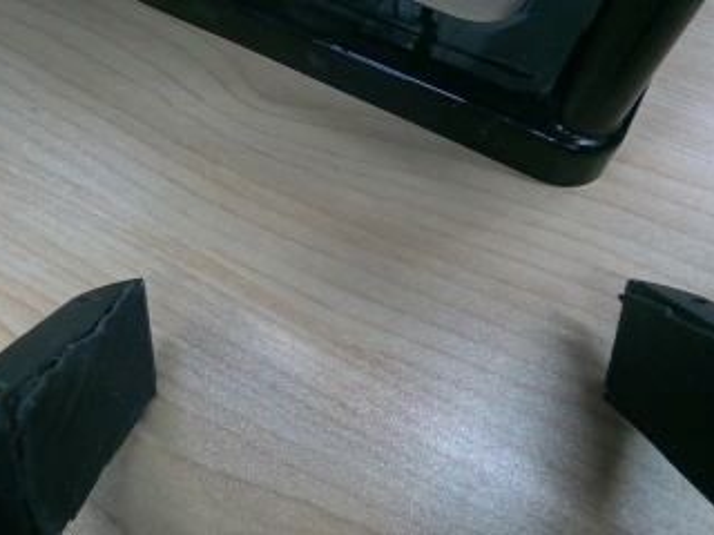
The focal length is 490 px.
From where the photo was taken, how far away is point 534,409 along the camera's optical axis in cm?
9.5

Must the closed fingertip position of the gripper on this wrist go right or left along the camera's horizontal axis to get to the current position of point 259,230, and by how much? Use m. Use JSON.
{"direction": "left", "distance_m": 0.027}

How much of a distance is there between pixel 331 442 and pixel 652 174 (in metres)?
0.101

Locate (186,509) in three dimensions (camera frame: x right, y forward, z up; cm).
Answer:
(-3.1, 8.6, -4.4)

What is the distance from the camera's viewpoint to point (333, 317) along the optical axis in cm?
10.3

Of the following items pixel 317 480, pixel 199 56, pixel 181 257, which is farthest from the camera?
pixel 199 56

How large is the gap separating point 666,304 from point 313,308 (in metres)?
0.063

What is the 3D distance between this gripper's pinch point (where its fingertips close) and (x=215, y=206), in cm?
4.4

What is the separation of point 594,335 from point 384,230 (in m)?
0.050

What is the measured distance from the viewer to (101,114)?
12.7 cm

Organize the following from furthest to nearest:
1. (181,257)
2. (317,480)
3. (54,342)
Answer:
(181,257) → (317,480) → (54,342)

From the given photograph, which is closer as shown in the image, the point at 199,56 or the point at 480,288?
the point at 480,288

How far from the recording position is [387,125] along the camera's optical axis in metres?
0.127

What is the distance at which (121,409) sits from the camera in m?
0.073

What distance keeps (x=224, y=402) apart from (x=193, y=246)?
0.121 feet

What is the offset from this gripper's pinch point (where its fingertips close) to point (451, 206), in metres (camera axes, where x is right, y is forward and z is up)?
(0.018, 0.004, 0.021)

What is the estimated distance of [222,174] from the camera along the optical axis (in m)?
0.119

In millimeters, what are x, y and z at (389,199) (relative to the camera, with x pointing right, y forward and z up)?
(8, 117, 16)

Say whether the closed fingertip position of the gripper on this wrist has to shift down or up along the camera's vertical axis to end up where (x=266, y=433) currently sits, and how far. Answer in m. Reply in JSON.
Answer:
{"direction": "down", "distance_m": 0.025}

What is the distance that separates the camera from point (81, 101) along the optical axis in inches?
5.09

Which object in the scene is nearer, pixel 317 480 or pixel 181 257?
pixel 317 480

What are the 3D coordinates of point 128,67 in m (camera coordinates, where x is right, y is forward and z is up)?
(-0.065, 0.135, 0.057)

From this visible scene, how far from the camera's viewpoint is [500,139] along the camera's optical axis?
117 millimetres

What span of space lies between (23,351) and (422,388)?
2.67 inches

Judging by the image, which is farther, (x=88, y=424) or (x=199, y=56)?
(x=199, y=56)

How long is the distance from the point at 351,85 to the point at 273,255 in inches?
2.09

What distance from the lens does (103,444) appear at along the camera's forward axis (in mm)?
69
